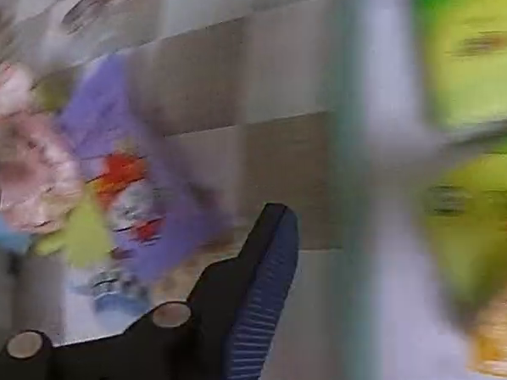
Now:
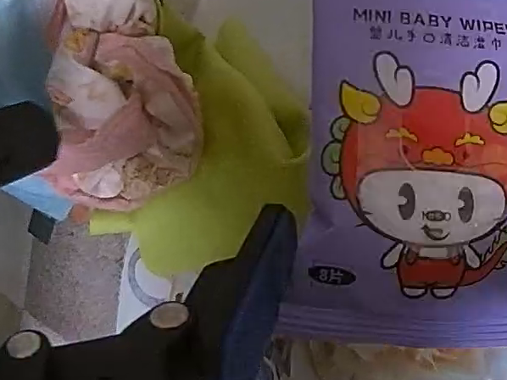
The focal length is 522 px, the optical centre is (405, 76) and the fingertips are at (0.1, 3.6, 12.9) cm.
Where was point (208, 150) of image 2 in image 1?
[87, 177]
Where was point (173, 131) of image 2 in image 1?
[62, 169]
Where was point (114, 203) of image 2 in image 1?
[46, 227]
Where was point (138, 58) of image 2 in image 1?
[35, 126]
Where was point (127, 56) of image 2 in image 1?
[29, 126]
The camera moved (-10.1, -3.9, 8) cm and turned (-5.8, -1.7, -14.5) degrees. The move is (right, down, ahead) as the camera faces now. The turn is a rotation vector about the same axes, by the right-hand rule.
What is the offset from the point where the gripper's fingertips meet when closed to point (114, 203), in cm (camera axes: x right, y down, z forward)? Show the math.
Same point in image 1: (46, 227)
Lens distortion: significant, but it mostly cancels in the depth
Without the rotation = (46, 227) rotated by (5.8, 1.7, 14.5) degrees = (55, 81)
Disparity in y = 81 - 203 = -122 px
Pixels from centre = 81 - 76 = 5 px
Depth = (focal length * move down - pixels from centre * move ahead) / disparity = (522 * (-3.9) - 5 * 8) / (-122) = (-2035.8 - 40) / (-122) = -2075.8 / (-122) = 17.0 cm
Right of the camera ≈ -11.0 cm
Down from the camera ≈ 4.8 cm
From the fingertips = (right, down, depth) - fingertips = (-11.0, 4.8, 17.0) - (0.1, 3.6, 12.9) = (-11.1, 1.2, 4.1) cm
Would the fingertips close on that exact spot? no
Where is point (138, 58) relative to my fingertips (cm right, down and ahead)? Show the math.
Same point in image 1: (35, 126)
Lens distortion: too large to triangulate
Depth ≈ 14.5 cm
Right of the camera ≈ -8.2 cm
Down from the camera ≈ -0.6 cm
From the fingertips = (right, down, depth) - fingertips = (-8.2, -0.6, 14.5) - (0.1, 3.6, 12.9) = (-8.3, -4.2, 1.6) cm
Would the fingertips close on that exact spot? no
